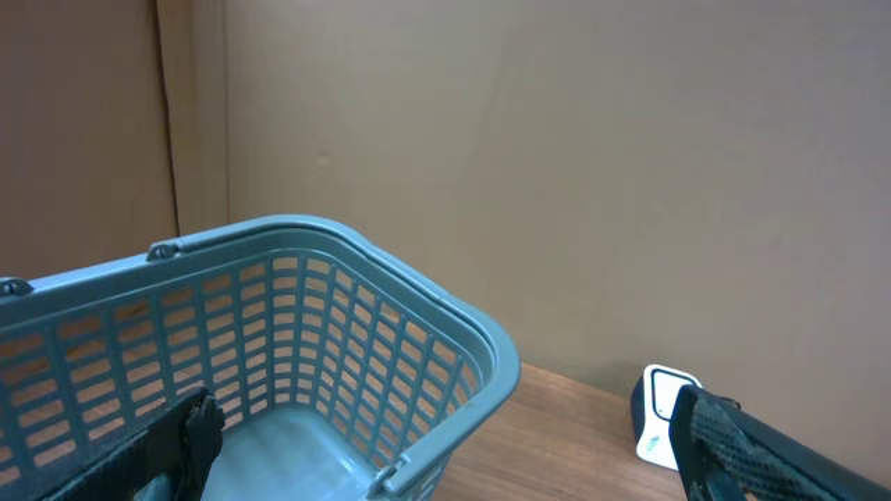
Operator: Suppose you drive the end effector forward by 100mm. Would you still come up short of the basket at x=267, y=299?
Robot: yes
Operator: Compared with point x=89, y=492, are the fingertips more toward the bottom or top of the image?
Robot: top
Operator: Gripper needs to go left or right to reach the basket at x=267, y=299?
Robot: left
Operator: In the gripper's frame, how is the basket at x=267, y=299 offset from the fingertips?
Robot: left 190mm; down 185mm; forward 337mm
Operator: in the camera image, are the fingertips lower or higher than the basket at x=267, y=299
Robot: lower
